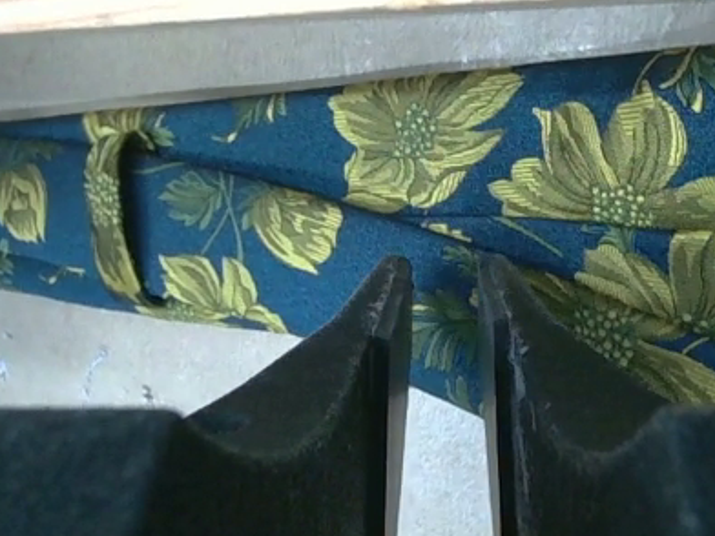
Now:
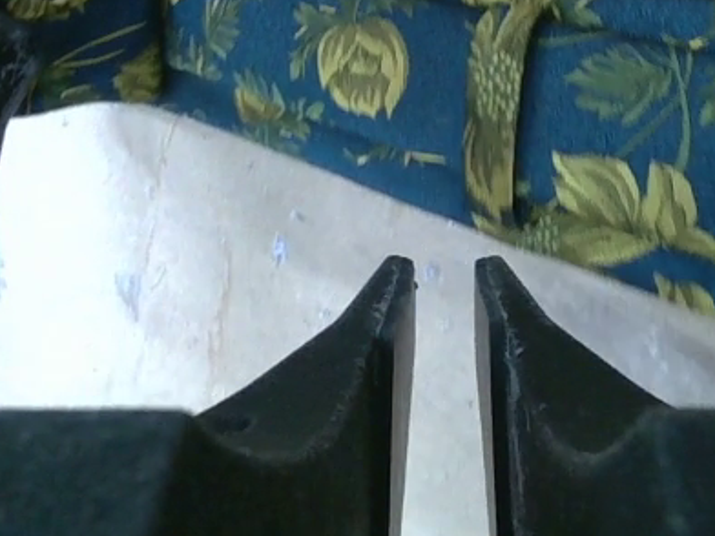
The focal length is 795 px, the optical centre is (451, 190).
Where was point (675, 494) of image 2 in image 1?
on the gripper
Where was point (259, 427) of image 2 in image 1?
on the gripper
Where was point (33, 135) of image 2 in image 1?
out of view
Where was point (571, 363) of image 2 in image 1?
on the gripper
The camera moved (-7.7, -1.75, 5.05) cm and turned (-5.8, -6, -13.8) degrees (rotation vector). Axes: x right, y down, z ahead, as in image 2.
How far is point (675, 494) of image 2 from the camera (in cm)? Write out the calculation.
Match in image 1: it moves with the camera, so can't triangulate
Depth ~ 3.2 cm
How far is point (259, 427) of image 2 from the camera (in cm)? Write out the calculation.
Match in image 1: it moves with the camera, so can't triangulate
Depth ~ 7.2 cm
